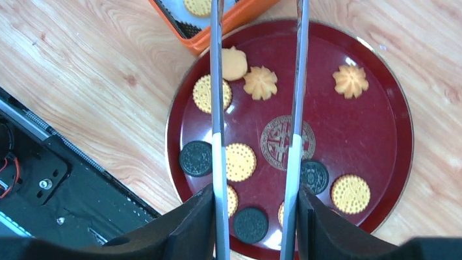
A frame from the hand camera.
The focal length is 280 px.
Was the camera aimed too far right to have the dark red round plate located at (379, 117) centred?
No.
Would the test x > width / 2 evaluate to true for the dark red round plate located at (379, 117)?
Yes.
